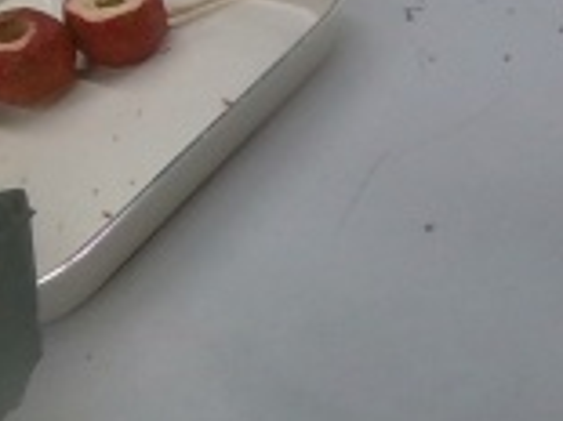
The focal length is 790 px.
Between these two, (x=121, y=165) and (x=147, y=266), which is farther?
(x=121, y=165)

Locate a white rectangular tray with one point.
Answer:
[259, 67]

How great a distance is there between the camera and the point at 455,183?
0.602ft

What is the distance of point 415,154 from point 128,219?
71mm

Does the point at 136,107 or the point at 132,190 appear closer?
the point at 132,190

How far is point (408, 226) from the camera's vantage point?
17.7cm

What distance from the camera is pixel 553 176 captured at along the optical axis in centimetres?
17.8

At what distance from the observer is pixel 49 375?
17.1cm

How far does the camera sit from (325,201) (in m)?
0.188

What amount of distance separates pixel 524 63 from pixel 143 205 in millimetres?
108

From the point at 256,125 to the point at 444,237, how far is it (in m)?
0.061

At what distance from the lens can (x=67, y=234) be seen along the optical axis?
0.639 feet

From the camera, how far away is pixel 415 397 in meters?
0.148

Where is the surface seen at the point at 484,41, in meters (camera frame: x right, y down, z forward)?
(0.057, -0.047, 0.218)

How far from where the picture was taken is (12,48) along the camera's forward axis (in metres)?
0.219

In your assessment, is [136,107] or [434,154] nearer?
[434,154]

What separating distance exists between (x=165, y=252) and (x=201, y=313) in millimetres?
22

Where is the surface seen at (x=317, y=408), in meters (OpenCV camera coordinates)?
(0.007, 0.037, 0.151)
